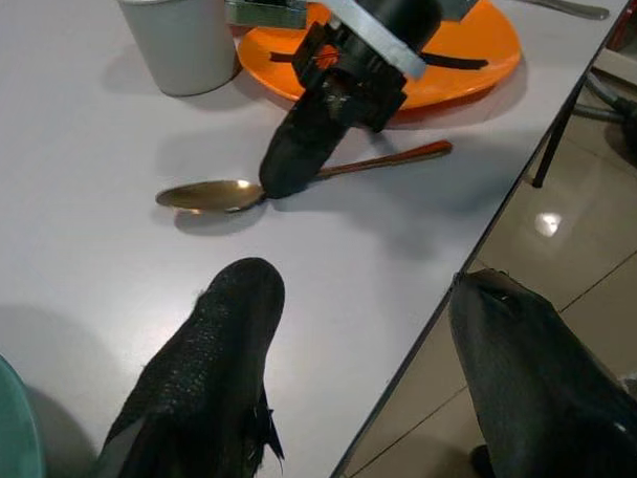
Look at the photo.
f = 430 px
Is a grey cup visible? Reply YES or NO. YES.
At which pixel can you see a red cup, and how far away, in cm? This image doesn't seem to have a red cup in it.
